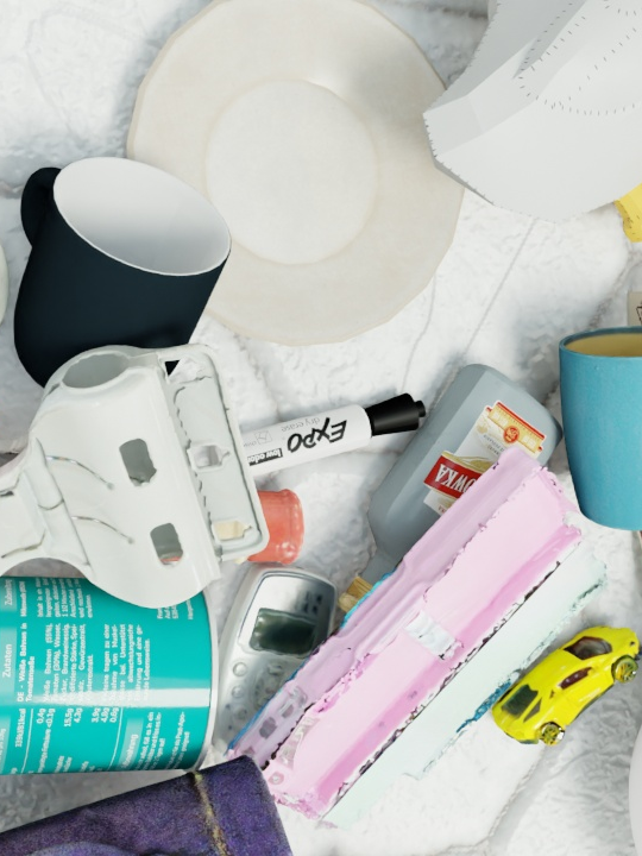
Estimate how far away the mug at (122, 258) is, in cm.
53.0
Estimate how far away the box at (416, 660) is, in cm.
62.4
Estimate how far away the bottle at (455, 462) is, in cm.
63.4
